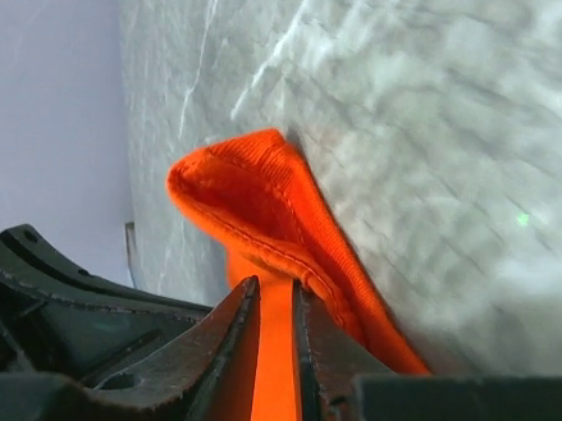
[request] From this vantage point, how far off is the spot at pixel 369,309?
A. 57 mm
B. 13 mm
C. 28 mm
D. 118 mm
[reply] D
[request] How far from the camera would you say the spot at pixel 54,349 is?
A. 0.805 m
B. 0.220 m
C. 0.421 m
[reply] B
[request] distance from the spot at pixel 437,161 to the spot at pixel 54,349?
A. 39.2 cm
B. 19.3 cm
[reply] B
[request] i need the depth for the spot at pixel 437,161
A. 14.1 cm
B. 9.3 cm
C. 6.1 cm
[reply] B
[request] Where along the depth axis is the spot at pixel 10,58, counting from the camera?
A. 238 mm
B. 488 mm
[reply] B
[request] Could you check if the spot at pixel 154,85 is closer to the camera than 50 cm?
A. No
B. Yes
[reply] B
